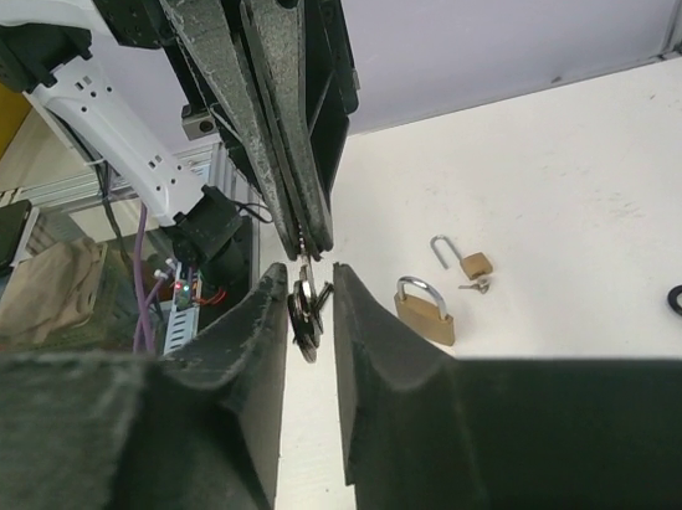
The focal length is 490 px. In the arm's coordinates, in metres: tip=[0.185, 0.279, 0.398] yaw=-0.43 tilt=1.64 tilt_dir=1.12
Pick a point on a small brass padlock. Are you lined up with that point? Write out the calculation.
Small brass padlock: at (429, 318)
Where the gripper would land if it went straight down: (311, 272)
Error right in the picture: about 0.040 m
Error up in the picture: about 0.182 m, ignoring height (the point only appears below the landing spot because of the viewpoint)
Picture right, in the arm's axes = (cos(yaw), sin(yaw)) = (cos(-0.43), sin(-0.43)) = (0.909, -0.417)
Picture up, in the arm's axes = (-sin(yaw), cos(yaw)) = (0.417, 0.909)
Move = error right * picture right + error up * picture up = 0.040 * (0.909, -0.417) + 0.182 * (0.417, 0.909) = (0.112, 0.149) m
New position = tip + move = (0.185, 0.279) + (0.112, 0.149) = (0.297, 0.428) m
Length of the move = sqrt(0.112^2 + 0.149^2) = 0.186 m
Lined up (within 0.02 m)? 0.186 >= 0.02, so no
